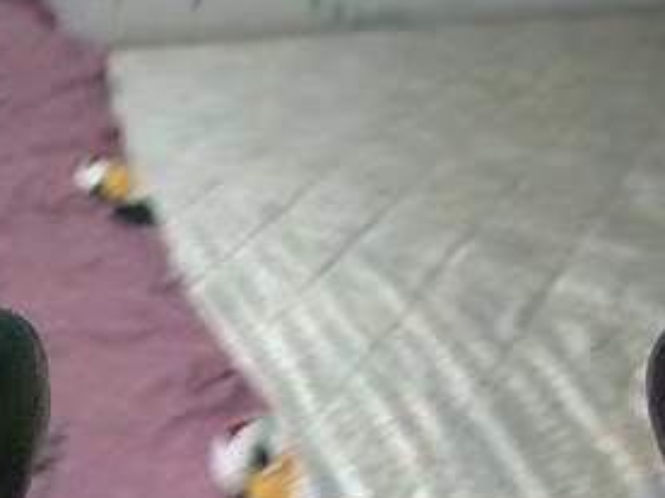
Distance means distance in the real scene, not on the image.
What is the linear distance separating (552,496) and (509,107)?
721 millimetres

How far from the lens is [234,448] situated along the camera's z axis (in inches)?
24.34

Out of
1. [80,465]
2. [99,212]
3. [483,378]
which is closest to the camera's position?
[80,465]

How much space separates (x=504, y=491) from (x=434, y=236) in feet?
1.142

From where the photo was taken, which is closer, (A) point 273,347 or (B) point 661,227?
(A) point 273,347

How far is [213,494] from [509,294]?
1.190ft

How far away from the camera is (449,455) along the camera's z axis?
0.665m

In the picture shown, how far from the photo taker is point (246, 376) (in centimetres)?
71.3

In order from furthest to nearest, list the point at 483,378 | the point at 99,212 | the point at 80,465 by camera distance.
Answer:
the point at 99,212, the point at 483,378, the point at 80,465

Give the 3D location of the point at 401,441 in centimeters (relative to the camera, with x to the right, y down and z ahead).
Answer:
(4.7, 13.4, 67.5)

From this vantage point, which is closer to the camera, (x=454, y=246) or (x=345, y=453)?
(x=345, y=453)

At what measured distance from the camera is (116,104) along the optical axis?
1212 millimetres

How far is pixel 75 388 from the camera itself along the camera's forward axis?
681 millimetres

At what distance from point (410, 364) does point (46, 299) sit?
297mm

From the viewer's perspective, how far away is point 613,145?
3.813ft

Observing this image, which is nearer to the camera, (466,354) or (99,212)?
(466,354)

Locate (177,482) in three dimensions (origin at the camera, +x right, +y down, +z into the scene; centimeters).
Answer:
(-9.6, 14.4, 59.5)

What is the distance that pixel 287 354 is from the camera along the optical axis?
76.0 cm

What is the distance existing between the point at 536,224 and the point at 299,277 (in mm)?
255

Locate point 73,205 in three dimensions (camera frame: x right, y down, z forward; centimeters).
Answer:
(-24.4, -4.0, 91.8)

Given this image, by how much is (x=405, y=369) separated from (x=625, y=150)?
20.76 inches

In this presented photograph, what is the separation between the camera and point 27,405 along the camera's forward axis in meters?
0.097

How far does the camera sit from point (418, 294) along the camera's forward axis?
84.4cm
